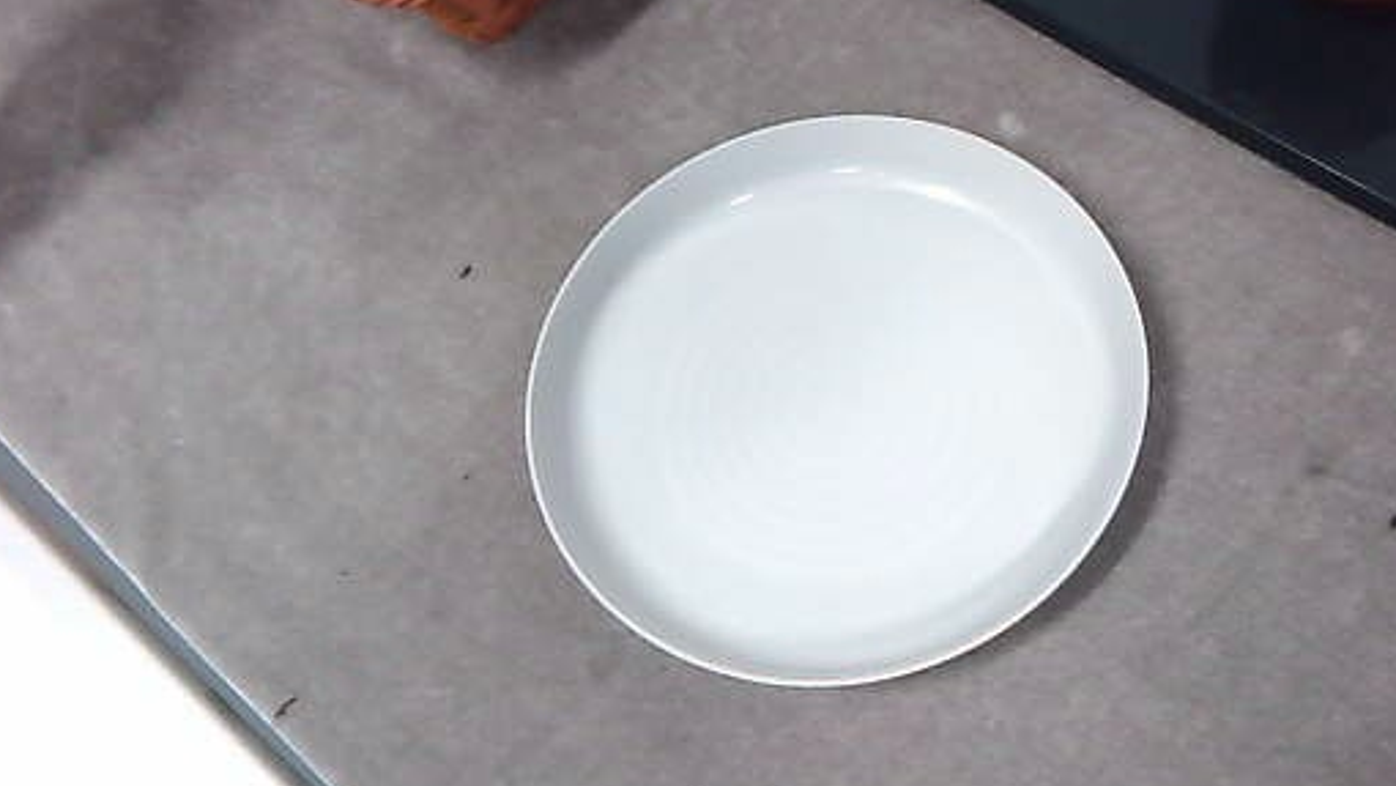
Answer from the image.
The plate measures 0.185 m across.
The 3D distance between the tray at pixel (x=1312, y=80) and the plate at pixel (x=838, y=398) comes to 0.174 m.
